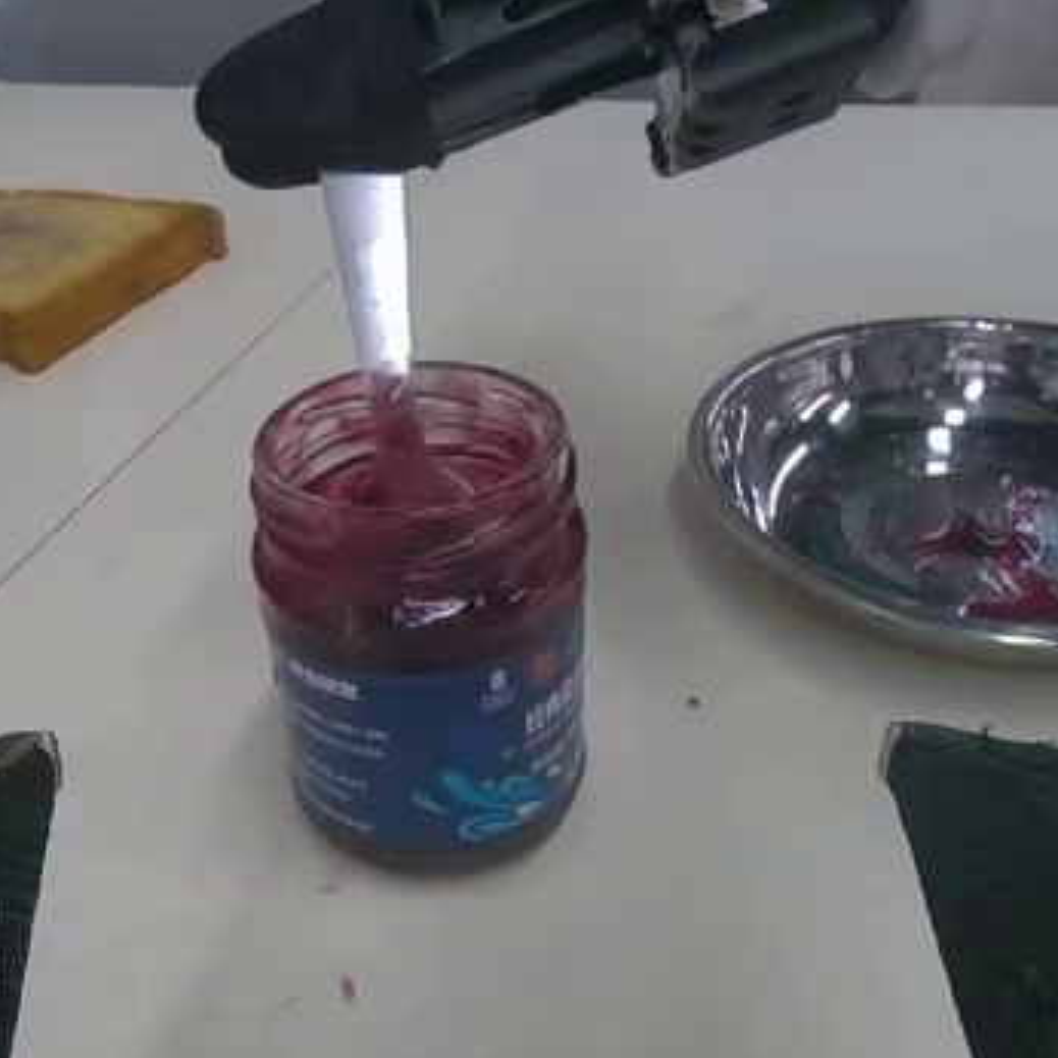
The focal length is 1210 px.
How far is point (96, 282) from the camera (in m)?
0.444
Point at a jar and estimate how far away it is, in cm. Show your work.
Pixel: (426, 625)
Edges: (266, 623), (581, 610)
Span in the image = √((581 - 266)² + (623 - 610)²) = 315 px
Physical span ≈ 5.2 cm
Depth = focal length · physical span / span in the image = 1210 · 5.2 / 315 = 20.0 cm
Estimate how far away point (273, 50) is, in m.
0.188
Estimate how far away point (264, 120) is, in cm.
18.9
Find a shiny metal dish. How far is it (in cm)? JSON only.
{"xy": [992, 487], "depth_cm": 29.7}
